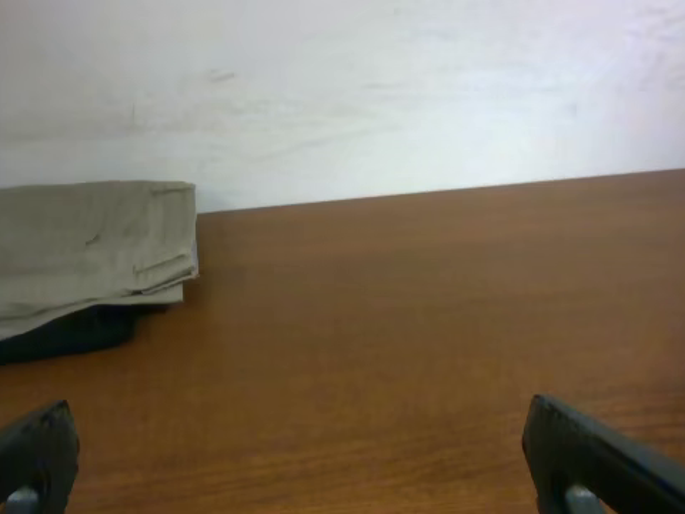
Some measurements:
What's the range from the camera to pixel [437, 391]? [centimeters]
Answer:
Somewhere near 33.4 cm.
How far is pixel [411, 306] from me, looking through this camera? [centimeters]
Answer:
I'd say 42.3 cm.
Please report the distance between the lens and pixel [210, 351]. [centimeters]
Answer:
I'd estimate 37.1 cm.
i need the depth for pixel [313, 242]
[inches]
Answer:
Depth: 20.9 in.
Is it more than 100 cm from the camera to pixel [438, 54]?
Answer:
No
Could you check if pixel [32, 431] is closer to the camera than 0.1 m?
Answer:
Yes
